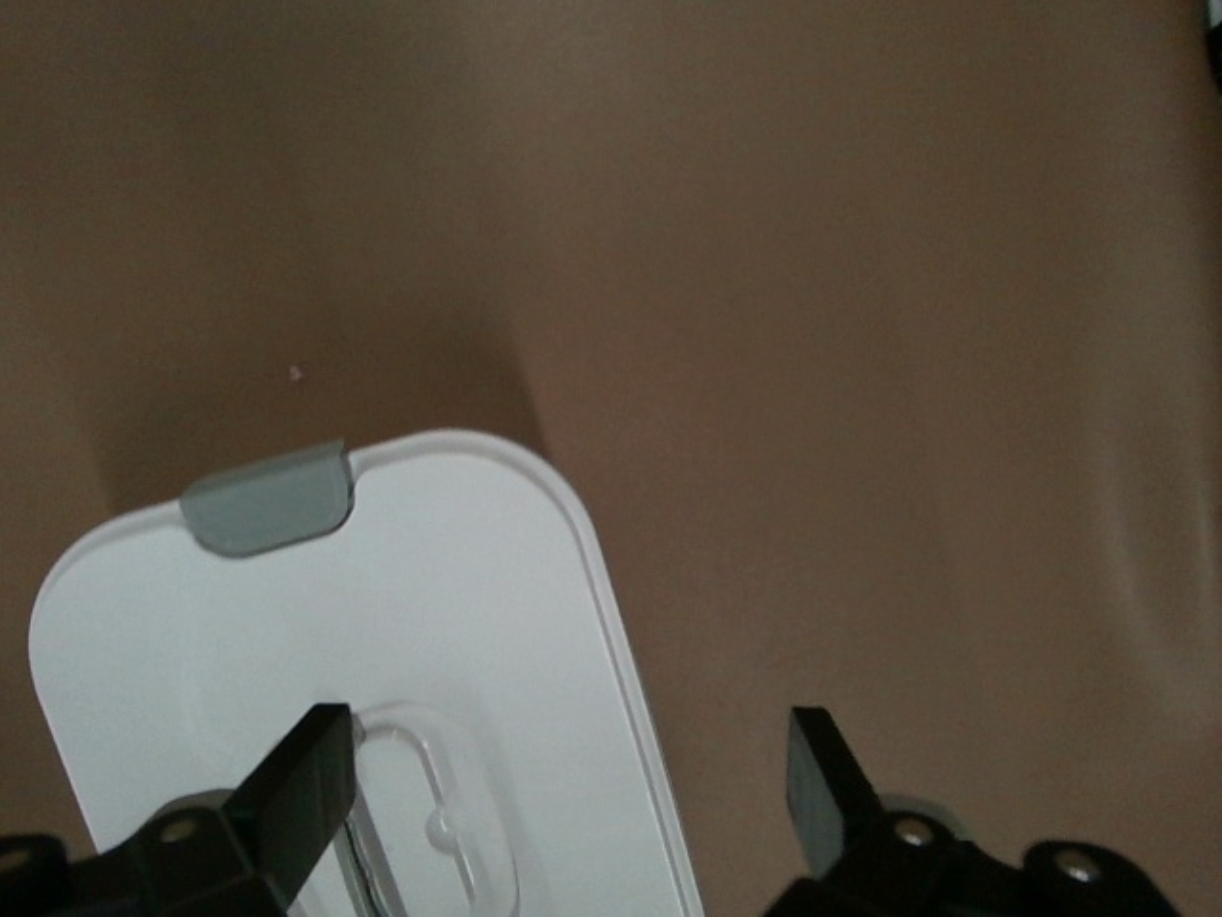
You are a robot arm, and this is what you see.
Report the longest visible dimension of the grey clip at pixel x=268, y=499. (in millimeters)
Maybe 67 millimeters.
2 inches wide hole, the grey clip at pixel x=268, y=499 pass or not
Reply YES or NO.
YES
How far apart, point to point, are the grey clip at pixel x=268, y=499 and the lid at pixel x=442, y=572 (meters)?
Estimated: 0.072 meters.
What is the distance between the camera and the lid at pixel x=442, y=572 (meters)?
Depth: 0.297 meters.
